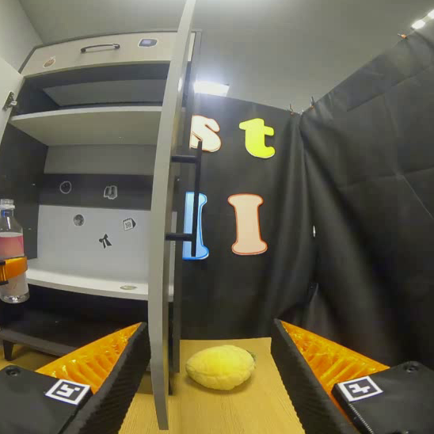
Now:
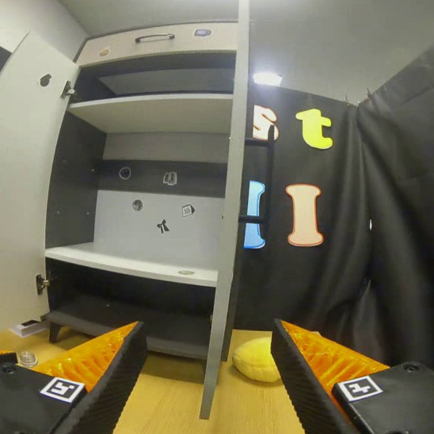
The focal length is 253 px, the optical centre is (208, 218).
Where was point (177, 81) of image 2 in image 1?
[119, 93]
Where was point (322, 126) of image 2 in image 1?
[265, 135]
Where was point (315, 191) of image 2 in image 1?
[257, 200]
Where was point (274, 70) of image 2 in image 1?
[221, 80]
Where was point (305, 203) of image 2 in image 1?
[247, 212]
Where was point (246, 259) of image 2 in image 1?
[189, 270]
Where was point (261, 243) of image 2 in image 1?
[205, 254]
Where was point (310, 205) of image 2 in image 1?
[252, 214]
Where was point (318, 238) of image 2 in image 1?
[262, 246]
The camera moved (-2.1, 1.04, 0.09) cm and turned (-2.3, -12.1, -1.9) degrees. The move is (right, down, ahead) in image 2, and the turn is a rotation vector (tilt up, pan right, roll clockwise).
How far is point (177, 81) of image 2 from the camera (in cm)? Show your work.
Match in image 1: (119, 93)
Lens distortion: too large to triangulate
Depth ~ 70.0 cm
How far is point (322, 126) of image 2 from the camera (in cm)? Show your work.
Match in image 1: (265, 135)
Lens distortion: too large to triangulate
Depth ~ 112.0 cm
